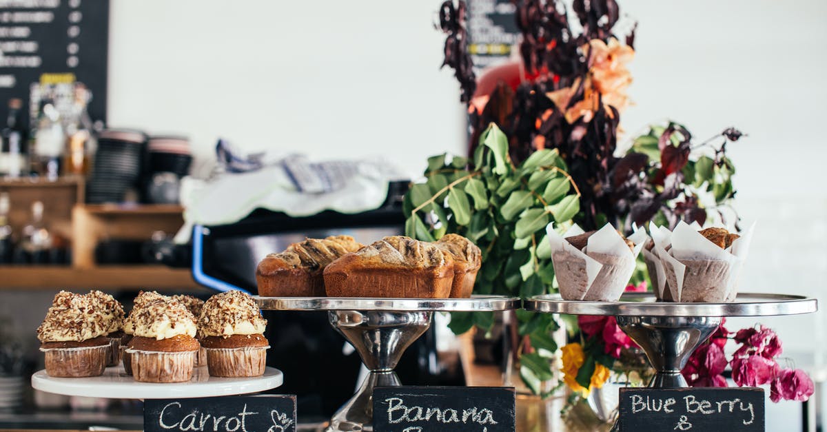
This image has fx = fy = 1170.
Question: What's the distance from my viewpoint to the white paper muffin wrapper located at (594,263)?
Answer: Estimated at 1.25 meters.

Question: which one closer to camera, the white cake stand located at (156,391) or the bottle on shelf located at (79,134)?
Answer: That's the white cake stand.

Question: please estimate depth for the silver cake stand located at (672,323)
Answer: It's 1.26 meters away.

